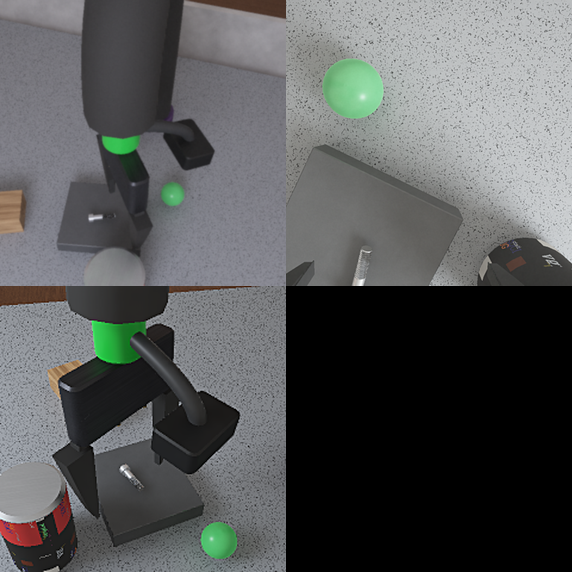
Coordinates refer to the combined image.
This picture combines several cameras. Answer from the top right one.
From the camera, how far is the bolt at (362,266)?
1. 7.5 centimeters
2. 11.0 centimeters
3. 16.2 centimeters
3. 16.2 centimeters
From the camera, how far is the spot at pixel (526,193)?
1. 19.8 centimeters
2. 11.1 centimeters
1. 19.8 centimeters
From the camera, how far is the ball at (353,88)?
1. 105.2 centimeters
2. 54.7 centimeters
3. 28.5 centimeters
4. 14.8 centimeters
4. 14.8 centimeters
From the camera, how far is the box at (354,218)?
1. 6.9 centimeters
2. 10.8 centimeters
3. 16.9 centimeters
3. 16.9 centimeters
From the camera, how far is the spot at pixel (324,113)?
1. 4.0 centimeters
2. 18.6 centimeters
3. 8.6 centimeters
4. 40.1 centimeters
2. 18.6 centimeters
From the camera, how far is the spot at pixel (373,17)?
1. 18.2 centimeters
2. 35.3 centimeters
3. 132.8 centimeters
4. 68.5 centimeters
1. 18.2 centimeters
